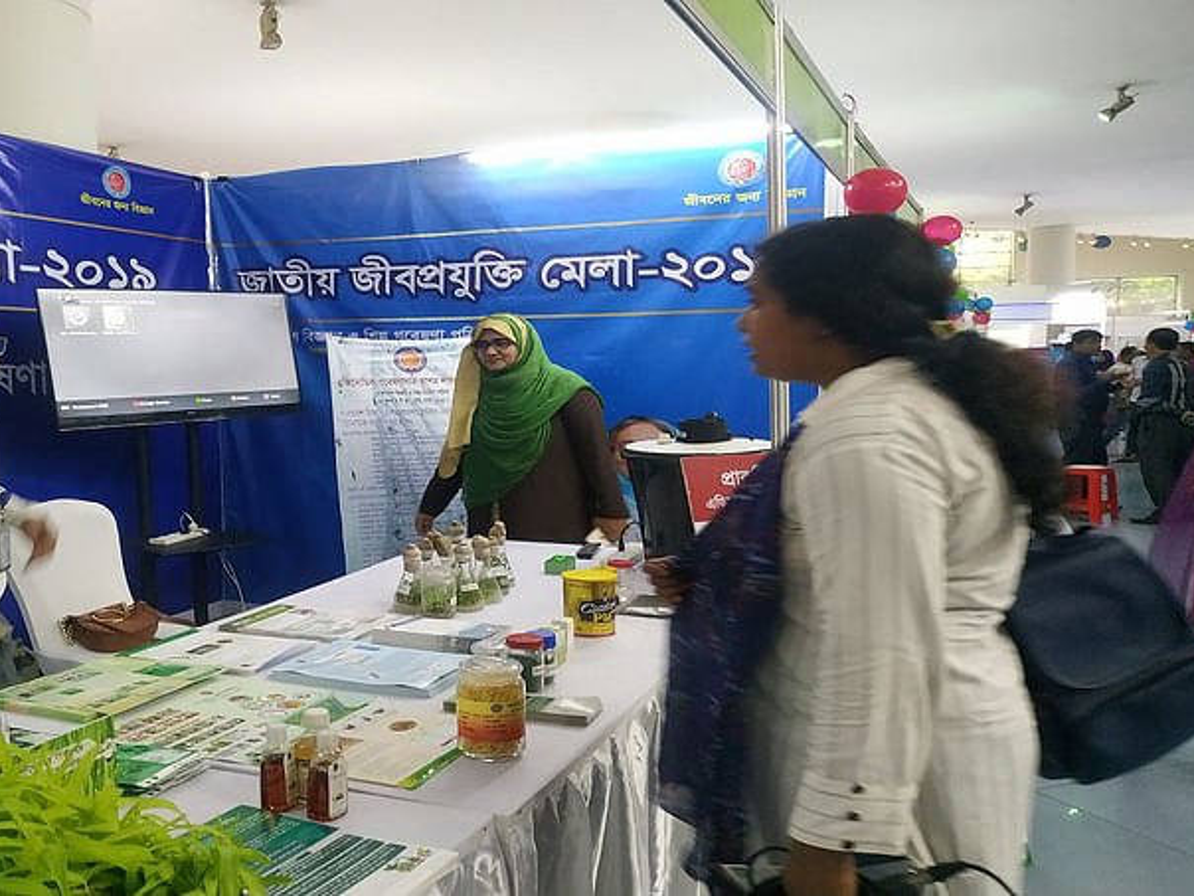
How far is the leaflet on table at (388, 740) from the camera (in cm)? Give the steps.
Opposite edges: (333, 726), (456, 726)
Real size ≈ 18.9 cm
Size in the image = 456 - 333 = 123 px
Focal length ≈ 1060 px
Distance = focal length × real size / size in the image = 1060 × 18.9 / 123 = 162.9 cm
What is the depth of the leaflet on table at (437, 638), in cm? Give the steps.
Opposite edges: (365, 638), (508, 628)
Real size ≈ 30.1 cm
Size in the image = √((508 - 365)² + (638 - 628)²) = 143 px
Distance = focal length × real size / size in the image = 1060 × 30.1 / 143 = 223.1 cm
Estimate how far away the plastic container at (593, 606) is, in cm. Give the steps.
Opposite edges: (589, 567), (589, 637)
Real size ≈ 15.0 cm
Size in the image = 637 - 567 = 70 px
Distance = focal length × real size / size in the image = 1060 × 15.0 / 70 = 227.1 cm
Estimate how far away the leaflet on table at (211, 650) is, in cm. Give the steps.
Opposite edges: (130, 656), (314, 644)
Real size ≈ 38.4 cm
Size in the image = √((314 - 130)² + (656 - 644)²) = 184 px
Distance = focal length × real size / size in the image = 1060 × 38.4 / 184 = 221.2 cm
